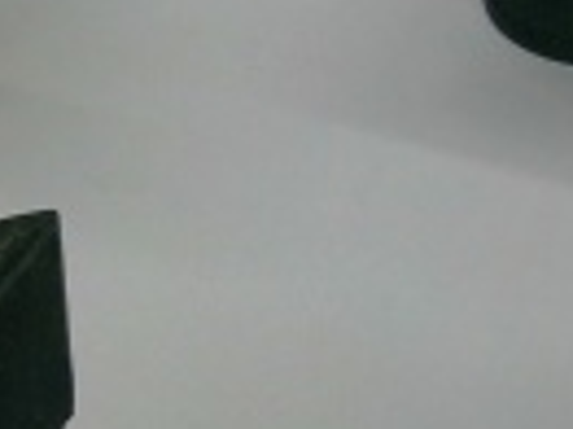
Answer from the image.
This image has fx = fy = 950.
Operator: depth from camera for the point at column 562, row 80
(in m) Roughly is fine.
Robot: About 0.26 meters
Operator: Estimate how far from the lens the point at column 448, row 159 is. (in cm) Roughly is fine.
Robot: About 25 centimeters
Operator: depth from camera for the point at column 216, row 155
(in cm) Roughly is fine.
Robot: About 27 centimeters
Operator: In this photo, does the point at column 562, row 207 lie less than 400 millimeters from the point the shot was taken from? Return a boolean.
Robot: True
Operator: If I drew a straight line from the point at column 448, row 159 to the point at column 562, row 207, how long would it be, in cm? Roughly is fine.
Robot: About 3 centimeters
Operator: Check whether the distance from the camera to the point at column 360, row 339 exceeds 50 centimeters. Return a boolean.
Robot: False
